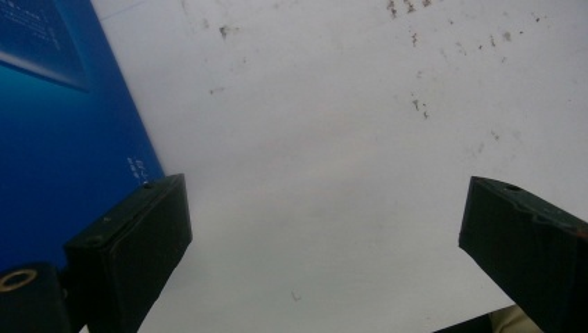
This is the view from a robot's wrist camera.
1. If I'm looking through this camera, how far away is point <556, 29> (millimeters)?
approx. 205mm
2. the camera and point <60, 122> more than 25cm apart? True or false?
false
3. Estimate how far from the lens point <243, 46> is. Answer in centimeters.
approx. 21.2cm
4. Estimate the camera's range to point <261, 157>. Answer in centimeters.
approx. 21.8cm
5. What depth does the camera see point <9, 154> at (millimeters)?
approx. 112mm
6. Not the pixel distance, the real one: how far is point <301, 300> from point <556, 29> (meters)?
approx. 0.262m
